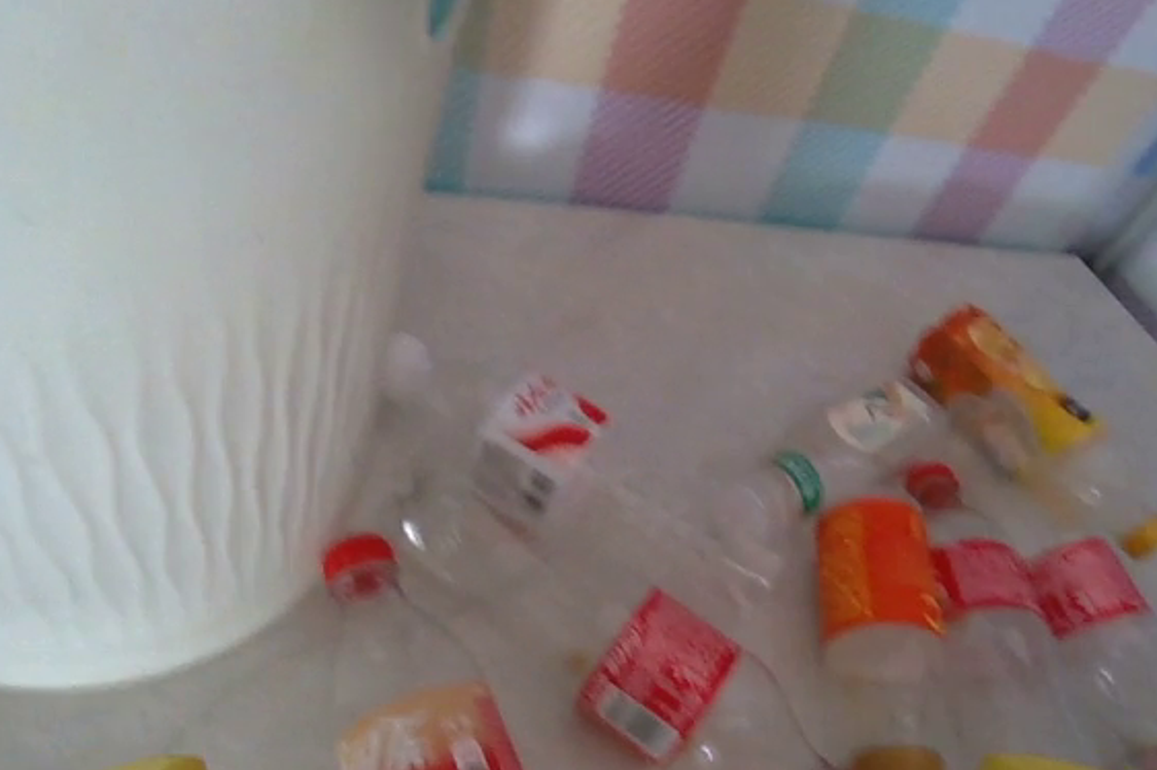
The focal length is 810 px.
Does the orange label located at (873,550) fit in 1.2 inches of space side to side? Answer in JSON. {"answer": false}
